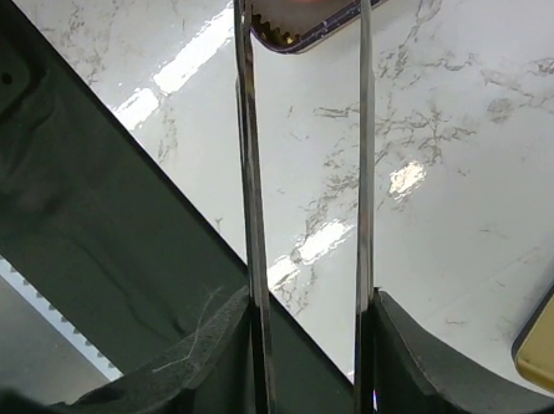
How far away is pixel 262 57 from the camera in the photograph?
0.863 ft

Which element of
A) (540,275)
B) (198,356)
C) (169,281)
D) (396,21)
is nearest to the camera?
(198,356)

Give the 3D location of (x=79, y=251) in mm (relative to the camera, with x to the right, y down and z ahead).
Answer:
(-121, 28, 307)

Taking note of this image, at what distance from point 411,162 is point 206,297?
149mm

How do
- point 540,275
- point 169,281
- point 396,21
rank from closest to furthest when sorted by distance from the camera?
point 396,21 → point 540,275 → point 169,281

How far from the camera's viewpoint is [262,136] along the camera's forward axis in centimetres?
27.5

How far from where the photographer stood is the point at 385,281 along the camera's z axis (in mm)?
288

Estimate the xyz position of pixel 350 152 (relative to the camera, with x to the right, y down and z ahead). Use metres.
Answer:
(0.041, -0.030, 0.270)

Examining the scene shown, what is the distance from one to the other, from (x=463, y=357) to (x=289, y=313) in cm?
22.0

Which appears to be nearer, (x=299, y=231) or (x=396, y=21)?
(x=396, y=21)

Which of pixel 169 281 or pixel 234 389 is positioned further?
pixel 169 281

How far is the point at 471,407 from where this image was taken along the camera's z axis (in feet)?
0.196

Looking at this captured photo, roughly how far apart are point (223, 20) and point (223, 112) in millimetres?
47

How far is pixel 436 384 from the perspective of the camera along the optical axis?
0.243ft

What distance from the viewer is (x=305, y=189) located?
0.280 metres

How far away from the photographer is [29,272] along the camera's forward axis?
316mm

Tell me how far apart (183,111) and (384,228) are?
131 millimetres

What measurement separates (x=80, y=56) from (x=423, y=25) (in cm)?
18.5

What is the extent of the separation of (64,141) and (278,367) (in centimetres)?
18.8

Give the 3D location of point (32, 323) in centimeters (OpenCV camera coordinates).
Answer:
(-16.1, 7.8, 33.0)

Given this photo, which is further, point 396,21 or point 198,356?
point 396,21

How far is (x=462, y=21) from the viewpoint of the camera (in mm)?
243

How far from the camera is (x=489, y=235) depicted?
0.270m
